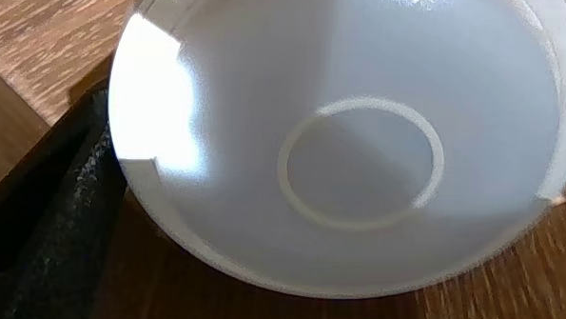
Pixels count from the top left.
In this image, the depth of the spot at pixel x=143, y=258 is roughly 7.3 in.
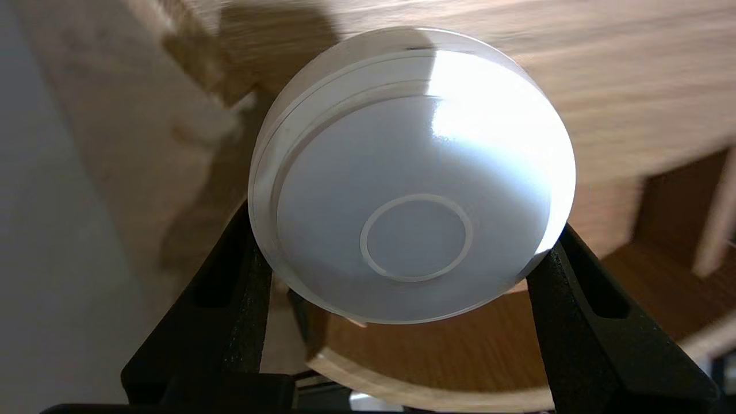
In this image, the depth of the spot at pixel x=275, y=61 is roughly 6.6 in.
